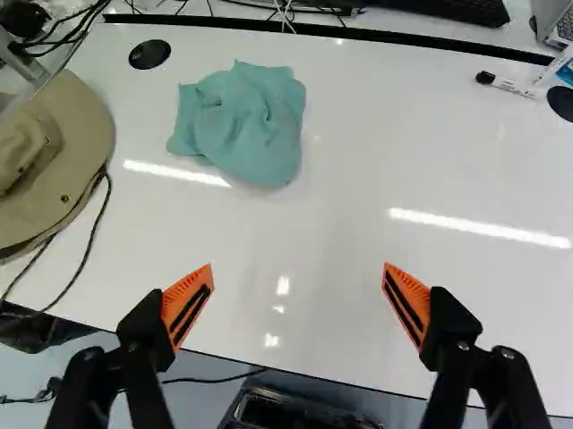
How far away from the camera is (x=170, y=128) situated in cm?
37.3

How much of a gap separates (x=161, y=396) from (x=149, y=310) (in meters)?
0.04

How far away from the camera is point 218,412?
882 millimetres

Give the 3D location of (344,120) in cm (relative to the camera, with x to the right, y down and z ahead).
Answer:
(8.6, -17.9, 37.1)

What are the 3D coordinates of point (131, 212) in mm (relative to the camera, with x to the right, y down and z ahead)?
(-254, -16, 327)

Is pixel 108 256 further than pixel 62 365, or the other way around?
pixel 62 365

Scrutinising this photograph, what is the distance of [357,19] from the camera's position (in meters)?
0.45

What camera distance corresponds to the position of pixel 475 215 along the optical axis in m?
0.31

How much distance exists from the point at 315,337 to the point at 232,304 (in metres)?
0.12

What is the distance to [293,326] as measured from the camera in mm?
274

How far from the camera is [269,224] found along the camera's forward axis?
0.32m

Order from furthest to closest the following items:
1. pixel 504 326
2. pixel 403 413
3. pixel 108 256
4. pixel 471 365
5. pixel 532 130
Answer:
pixel 403 413, pixel 532 130, pixel 108 256, pixel 504 326, pixel 471 365

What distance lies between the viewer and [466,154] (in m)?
0.34

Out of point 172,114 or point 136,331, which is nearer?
point 136,331

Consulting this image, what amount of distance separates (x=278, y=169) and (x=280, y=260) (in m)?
0.13

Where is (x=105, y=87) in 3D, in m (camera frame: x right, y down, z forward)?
(-0.374, -0.268, 0.408)

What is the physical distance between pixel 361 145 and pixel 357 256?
18.6 centimetres

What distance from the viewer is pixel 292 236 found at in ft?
1.02

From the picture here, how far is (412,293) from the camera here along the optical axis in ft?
0.45

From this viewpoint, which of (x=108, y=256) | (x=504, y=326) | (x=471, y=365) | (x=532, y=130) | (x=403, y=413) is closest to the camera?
(x=471, y=365)

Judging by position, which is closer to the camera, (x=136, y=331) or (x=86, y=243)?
(x=136, y=331)

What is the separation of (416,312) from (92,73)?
26.56 inches

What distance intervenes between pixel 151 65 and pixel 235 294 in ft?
1.57
